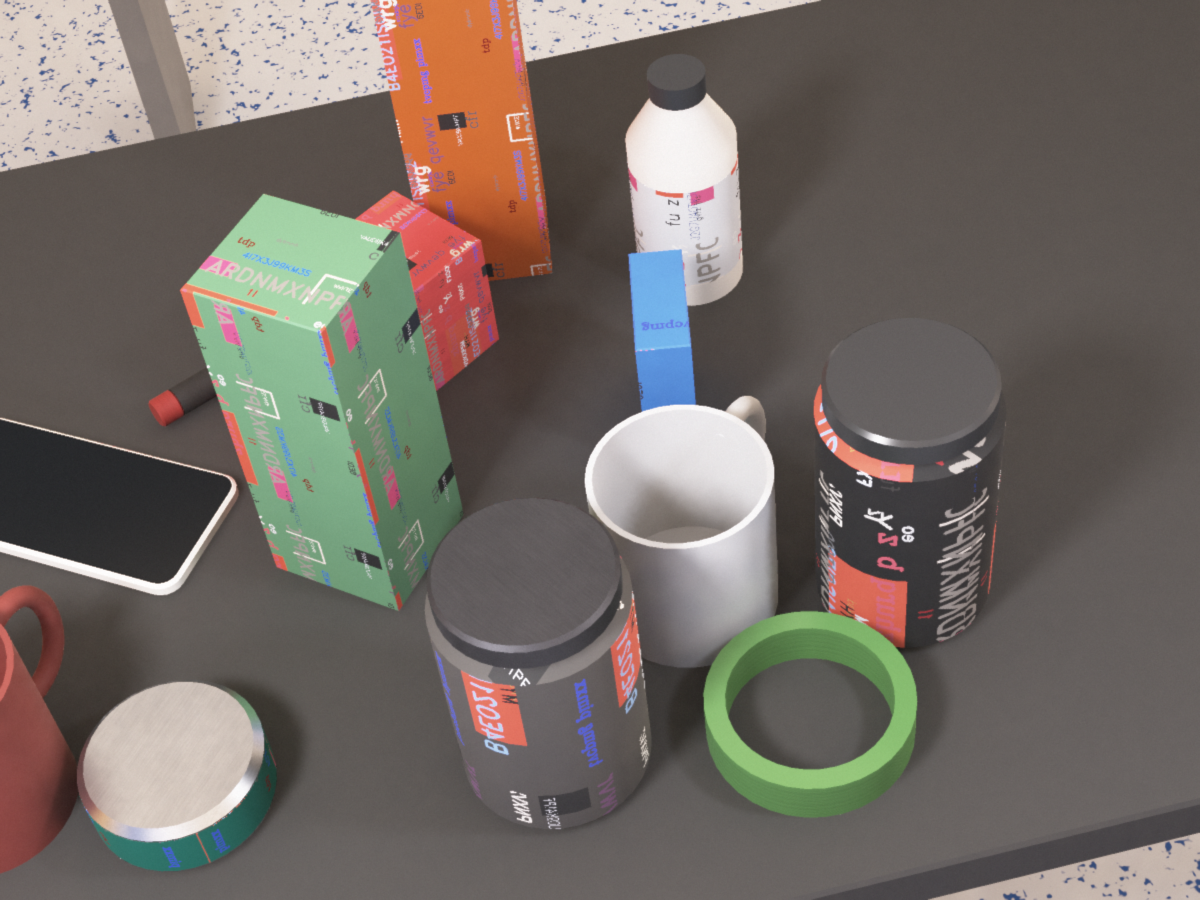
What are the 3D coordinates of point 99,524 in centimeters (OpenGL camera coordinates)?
(-25.7, -3.8, -100.2)

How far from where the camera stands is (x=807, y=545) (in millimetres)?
962

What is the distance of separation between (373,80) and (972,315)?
161.2 centimetres

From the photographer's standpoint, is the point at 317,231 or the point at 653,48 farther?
the point at 653,48

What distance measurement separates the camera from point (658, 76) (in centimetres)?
99.5

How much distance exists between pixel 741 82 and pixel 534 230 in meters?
0.205

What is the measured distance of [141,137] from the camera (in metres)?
2.500

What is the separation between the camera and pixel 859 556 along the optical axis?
0.871 meters

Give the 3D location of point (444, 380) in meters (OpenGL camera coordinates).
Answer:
(-0.084, 0.038, -1.055)

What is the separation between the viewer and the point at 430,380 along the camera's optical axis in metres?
0.917

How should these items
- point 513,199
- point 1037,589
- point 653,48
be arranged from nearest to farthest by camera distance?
point 1037,589, point 513,199, point 653,48

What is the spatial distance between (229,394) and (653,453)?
0.657ft

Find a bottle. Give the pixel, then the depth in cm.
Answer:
(686, 178), 101.1 cm

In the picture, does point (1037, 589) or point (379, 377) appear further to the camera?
point (1037, 589)

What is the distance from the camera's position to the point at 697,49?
1231mm

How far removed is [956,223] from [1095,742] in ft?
1.142

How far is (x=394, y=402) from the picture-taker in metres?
0.890

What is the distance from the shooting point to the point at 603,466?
0.904 metres
